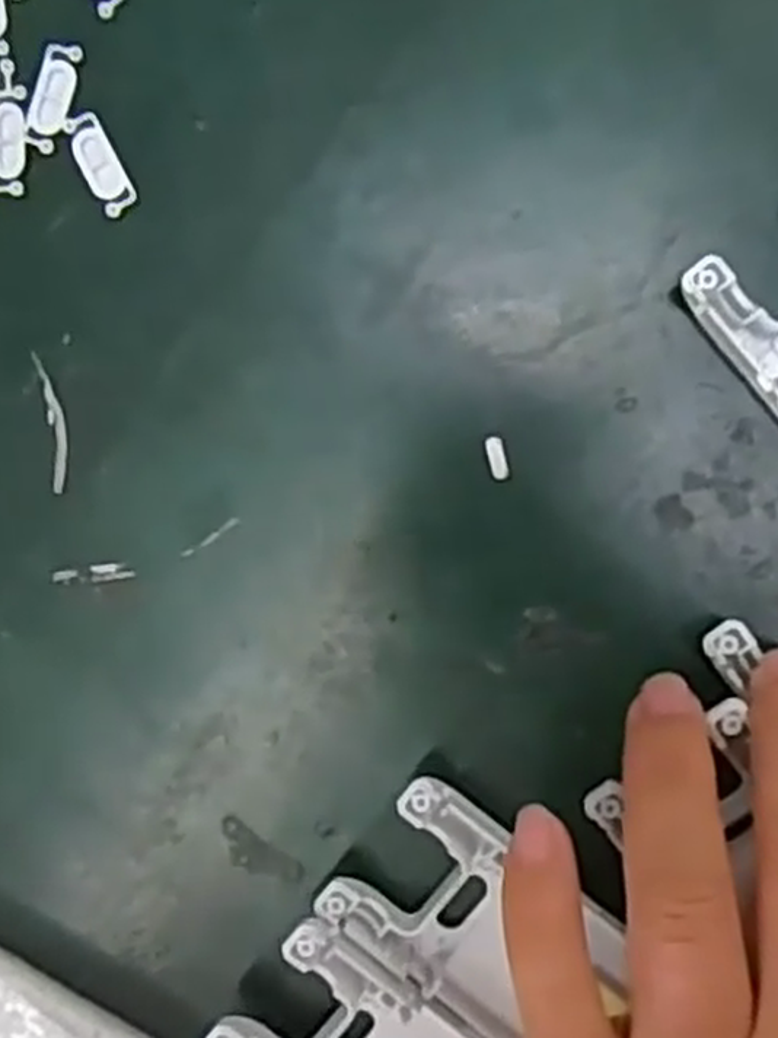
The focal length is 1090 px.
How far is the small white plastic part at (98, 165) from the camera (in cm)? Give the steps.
Edges: (75, 119), (125, 212)
Physical size ≈ 2.4 cm
Size in the image = √((125 - 75)² + (212 - 119)²) = 106 px
Distance from the camera = focal length · physical size / size in the image = 1090 · 2.4 / 106 = 24.7 cm
